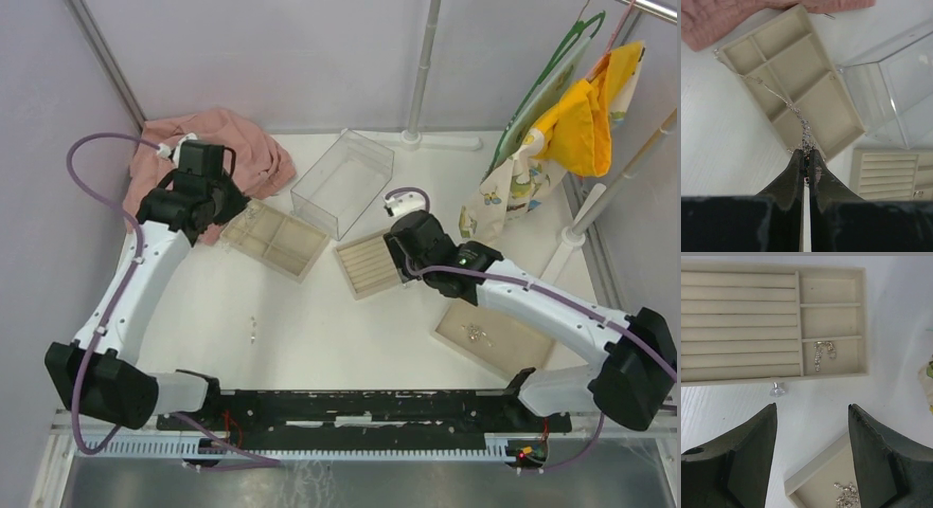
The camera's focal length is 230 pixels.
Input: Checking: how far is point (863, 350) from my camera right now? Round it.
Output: Around 0.28 m
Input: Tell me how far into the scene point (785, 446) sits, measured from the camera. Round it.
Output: Around 0.29 m
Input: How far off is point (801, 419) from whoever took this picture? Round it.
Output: Around 0.30 m
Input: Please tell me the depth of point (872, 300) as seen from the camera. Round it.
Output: Around 0.30 m
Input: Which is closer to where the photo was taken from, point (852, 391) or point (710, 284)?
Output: Point (710, 284)
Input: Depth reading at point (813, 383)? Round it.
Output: Around 0.30 m
